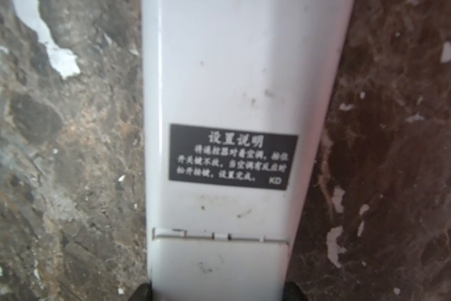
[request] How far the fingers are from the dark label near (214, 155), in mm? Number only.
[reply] 56
